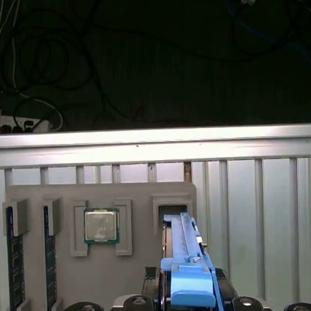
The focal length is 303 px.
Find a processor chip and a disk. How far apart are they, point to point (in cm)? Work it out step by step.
Processor chip: pixel (102, 225), depth ≈ 31.6 cm
Disk: pixel (186, 240), depth ≈ 18.1 cm
Gap in the image plane ≈ 8.2 cm
Depth gap = 31.6 - 18.1 = 13.5 cm
Straight-line distance = √(gap in the image plane² + depth gap²) = √(8.2² + 13.5²) = 15.8 cm
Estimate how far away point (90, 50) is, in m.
1.15
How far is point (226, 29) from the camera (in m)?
1.15
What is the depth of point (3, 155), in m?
0.33
